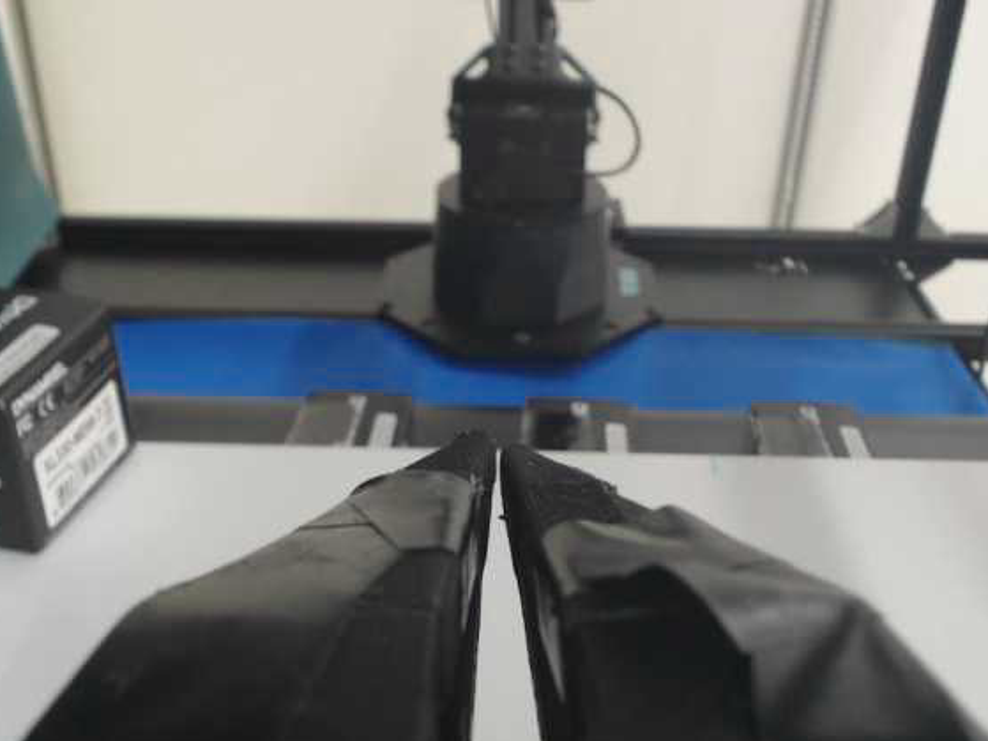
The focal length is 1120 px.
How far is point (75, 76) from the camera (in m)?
1.476
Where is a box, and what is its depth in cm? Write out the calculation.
Position in the image: (50, 416)
Endpoints: (60, 294), (60, 527)
Apparent size = 527 - 294 = 233 px
Actual size: about 6.9 cm
Distance from the camera = focal length * actual size / apparent size = 1120 * 6.9 / 233 = 33.2 cm
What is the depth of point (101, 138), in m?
1.518
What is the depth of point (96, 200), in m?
1.569
